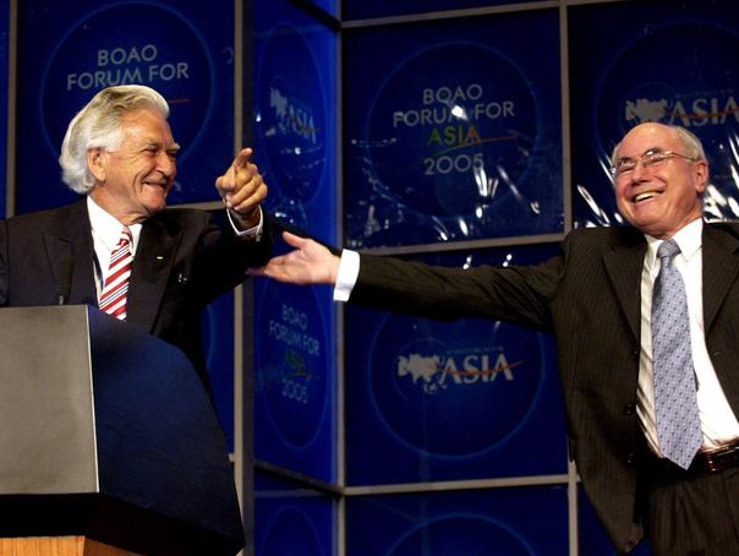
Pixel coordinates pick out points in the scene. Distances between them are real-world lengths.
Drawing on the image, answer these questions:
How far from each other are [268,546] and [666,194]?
10.4ft

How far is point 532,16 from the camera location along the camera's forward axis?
7669 millimetres

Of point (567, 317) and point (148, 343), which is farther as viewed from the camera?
point (567, 317)

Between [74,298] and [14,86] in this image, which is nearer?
[74,298]

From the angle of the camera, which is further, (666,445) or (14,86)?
(14,86)

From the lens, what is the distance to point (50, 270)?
3.80 meters

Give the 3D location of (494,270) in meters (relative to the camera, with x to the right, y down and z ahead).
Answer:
(0.30, -0.02, 4.31)

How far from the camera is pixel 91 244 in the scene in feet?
12.7

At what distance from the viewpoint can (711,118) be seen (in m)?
7.38

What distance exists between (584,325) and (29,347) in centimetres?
185

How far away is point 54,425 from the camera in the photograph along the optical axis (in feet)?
8.35

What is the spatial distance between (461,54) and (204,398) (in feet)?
16.2

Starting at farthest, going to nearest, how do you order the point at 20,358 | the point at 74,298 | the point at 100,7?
1. the point at 100,7
2. the point at 74,298
3. the point at 20,358

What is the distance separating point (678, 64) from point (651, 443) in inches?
147

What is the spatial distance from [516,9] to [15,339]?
5.34 m

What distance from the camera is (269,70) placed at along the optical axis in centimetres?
718

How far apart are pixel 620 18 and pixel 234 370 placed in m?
2.31

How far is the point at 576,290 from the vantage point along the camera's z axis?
422 centimetres

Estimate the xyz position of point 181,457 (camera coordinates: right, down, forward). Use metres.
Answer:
(-0.30, 0.28, 2.82)

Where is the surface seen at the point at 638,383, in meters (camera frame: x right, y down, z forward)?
(0.61, 0.24, 4.05)

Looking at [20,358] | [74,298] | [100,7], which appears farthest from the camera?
[100,7]

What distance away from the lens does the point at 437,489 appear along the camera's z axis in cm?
746

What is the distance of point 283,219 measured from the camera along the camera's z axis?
7.16 metres
